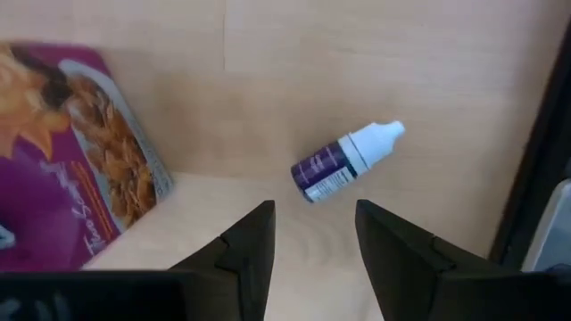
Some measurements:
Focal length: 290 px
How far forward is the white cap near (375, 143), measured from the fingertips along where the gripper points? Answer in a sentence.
The white cap near (375, 143) lies ahead of the gripper tips, along the gripper axis, by 2.3 centimetres.
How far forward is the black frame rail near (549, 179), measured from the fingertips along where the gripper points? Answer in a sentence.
The black frame rail near (549, 179) lies ahead of the gripper tips, along the gripper axis, by 1.4 centimetres.
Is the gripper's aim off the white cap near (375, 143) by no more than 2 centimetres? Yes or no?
No
